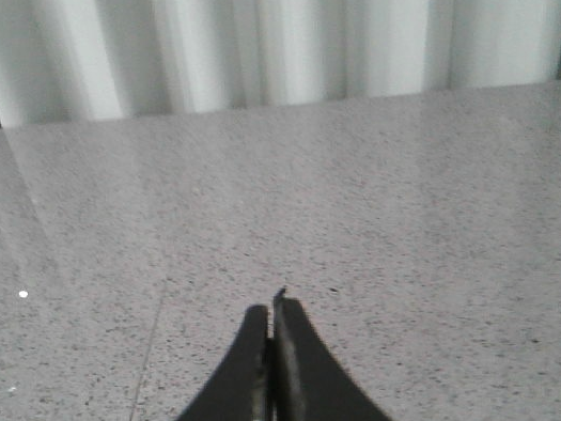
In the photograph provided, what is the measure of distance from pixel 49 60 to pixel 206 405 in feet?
2.218

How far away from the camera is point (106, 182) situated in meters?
0.533

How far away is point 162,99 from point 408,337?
486 millimetres

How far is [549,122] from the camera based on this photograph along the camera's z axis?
1.873 ft

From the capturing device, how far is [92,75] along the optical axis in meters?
0.641

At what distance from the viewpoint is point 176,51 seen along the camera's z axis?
2.105ft

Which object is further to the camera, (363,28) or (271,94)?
(271,94)

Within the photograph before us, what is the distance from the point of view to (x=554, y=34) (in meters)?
0.641

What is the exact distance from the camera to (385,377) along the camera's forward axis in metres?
0.307

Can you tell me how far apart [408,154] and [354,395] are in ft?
1.569

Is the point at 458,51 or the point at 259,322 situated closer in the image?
the point at 259,322

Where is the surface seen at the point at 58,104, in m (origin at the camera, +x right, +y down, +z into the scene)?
(-0.293, -0.140, 0.685)

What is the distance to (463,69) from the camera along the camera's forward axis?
0.679 metres

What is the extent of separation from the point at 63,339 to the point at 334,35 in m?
0.465

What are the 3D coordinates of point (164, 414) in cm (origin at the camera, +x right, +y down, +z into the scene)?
(-6.5, 11.3, 29.7)

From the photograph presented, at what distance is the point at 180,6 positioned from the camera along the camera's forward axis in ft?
1.980

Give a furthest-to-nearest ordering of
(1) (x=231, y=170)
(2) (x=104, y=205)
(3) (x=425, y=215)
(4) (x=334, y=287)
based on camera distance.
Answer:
(1) (x=231, y=170)
(2) (x=104, y=205)
(3) (x=425, y=215)
(4) (x=334, y=287)

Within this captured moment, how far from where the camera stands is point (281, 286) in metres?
0.379

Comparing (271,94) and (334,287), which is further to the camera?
(271,94)

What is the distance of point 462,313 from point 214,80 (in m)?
0.433

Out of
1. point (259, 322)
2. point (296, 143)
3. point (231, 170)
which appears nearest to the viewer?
point (259, 322)

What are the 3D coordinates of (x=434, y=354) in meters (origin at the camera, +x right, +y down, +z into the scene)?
(0.091, 0.085, 0.320)

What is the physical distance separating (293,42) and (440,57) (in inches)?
7.35
